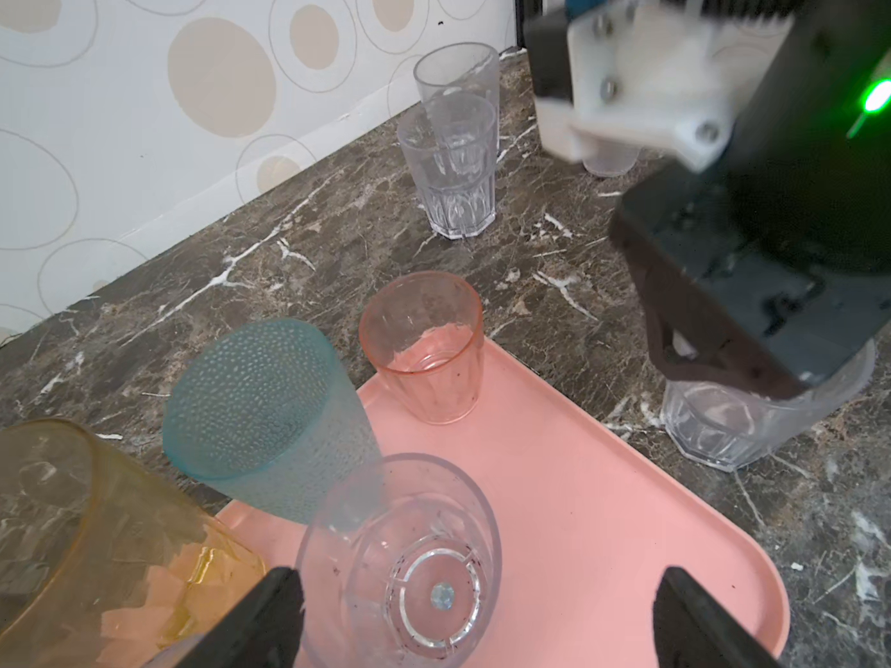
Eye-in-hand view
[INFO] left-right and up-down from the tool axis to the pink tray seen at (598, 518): right by 7.3 centimetres, then down by 10.8 centimetres
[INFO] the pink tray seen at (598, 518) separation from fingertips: 17.8 centimetres
